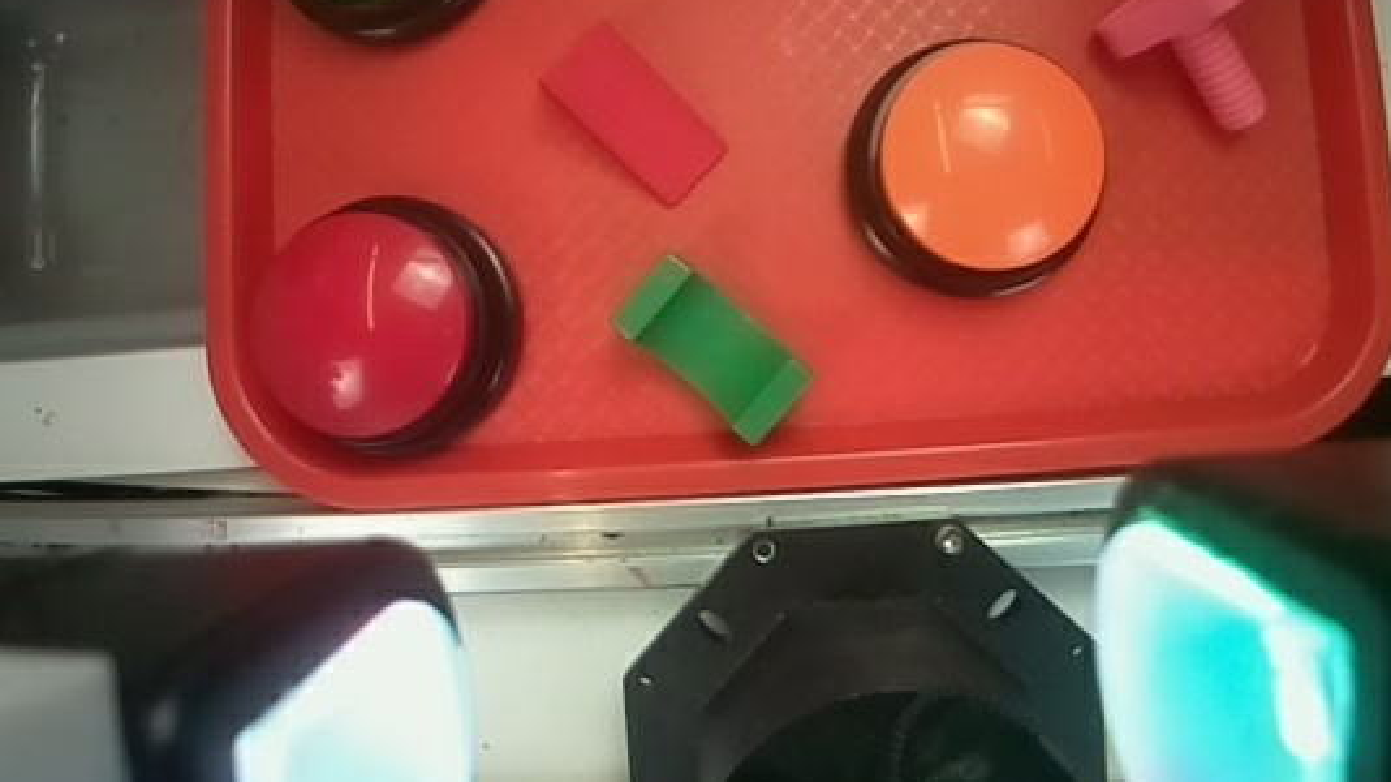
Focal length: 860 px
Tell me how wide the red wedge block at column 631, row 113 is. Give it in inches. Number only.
1.2
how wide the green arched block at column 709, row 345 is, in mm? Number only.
30
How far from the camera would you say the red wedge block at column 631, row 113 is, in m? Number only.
0.297
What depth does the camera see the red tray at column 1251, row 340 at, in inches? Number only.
11.9
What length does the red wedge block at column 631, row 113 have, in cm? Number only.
6.5
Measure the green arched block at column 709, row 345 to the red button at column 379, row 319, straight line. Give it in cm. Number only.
10.3
